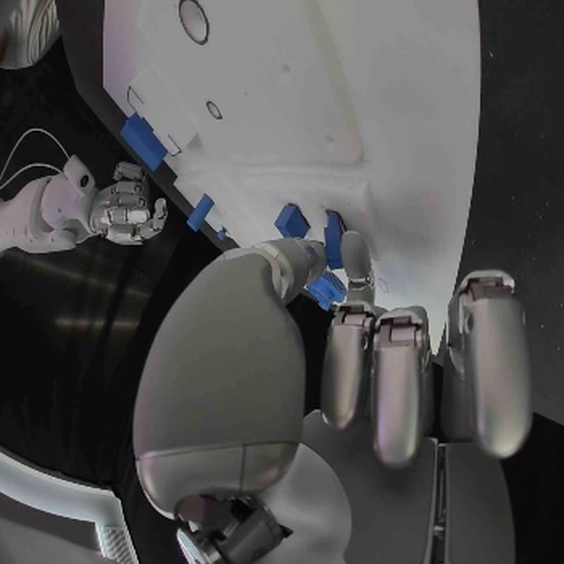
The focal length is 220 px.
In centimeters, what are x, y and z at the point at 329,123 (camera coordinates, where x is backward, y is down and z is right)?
(-8.2, -5.4, 1.8)

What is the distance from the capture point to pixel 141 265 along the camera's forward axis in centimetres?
96.9

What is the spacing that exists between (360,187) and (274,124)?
5.2 centimetres

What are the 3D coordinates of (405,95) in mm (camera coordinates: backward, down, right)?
(-59, -54, 41)

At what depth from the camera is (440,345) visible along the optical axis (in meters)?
0.197

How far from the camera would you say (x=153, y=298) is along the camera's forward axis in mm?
1053

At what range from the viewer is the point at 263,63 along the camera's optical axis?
7.7 cm

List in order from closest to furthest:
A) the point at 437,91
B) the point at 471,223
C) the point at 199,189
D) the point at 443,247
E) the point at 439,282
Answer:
1. the point at 437,91
2. the point at 471,223
3. the point at 443,247
4. the point at 439,282
5. the point at 199,189

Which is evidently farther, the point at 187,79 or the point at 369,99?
the point at 187,79

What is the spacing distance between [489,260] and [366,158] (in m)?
0.082

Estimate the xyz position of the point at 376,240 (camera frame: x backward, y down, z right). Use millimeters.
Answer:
(-134, -22, 61)

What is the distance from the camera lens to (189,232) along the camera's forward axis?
1.084 m

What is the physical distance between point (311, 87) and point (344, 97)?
0.51 inches

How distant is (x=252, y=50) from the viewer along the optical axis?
0.244 ft

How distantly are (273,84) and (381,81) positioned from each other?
0.047 metres

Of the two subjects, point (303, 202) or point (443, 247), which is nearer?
point (443, 247)

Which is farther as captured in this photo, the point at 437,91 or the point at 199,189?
the point at 199,189

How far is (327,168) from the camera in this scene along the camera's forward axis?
0.370 feet

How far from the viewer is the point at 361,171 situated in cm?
10.0

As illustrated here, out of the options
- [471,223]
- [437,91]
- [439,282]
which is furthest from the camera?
[439,282]

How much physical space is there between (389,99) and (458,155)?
0.106 feet

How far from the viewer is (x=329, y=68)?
0.212 ft

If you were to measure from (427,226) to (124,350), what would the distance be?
4.307 feet
